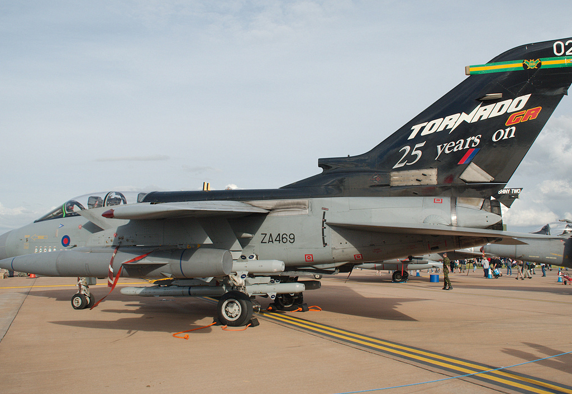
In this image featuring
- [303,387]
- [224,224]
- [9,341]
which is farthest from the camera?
[224,224]

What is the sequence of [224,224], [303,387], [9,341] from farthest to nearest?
1. [224,224]
2. [9,341]
3. [303,387]

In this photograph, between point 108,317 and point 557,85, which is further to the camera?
point 108,317

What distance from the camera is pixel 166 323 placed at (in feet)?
29.5

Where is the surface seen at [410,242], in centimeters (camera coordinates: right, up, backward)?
(257, -94, -830)

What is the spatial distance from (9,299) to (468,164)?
1451 cm

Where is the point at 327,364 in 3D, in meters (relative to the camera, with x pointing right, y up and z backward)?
(0.57, -2.26, -5.54)

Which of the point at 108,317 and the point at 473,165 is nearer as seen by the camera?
the point at 473,165

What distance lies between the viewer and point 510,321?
30.2 ft

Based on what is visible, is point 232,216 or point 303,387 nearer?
point 303,387

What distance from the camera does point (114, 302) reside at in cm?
1285

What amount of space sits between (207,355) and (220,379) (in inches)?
51.7

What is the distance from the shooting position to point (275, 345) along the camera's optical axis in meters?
6.71

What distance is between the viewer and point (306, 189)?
9.13 metres

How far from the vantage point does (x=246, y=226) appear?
9.05m

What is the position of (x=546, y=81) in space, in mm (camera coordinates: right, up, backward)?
(5135, 2286, -7796)

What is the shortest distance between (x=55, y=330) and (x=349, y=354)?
597 cm

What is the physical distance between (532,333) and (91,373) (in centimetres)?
762

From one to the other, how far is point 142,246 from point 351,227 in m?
4.43

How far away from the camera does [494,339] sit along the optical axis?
23.7 ft

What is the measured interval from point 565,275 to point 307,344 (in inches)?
1038

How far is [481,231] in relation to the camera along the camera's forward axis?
23.5ft

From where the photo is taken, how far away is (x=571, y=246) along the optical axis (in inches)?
576
